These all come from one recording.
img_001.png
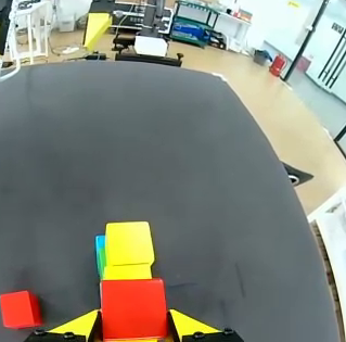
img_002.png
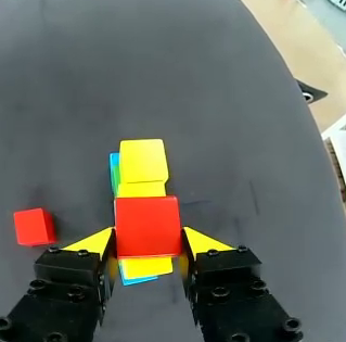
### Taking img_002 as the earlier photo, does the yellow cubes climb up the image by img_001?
no

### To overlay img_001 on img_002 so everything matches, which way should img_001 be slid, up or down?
up

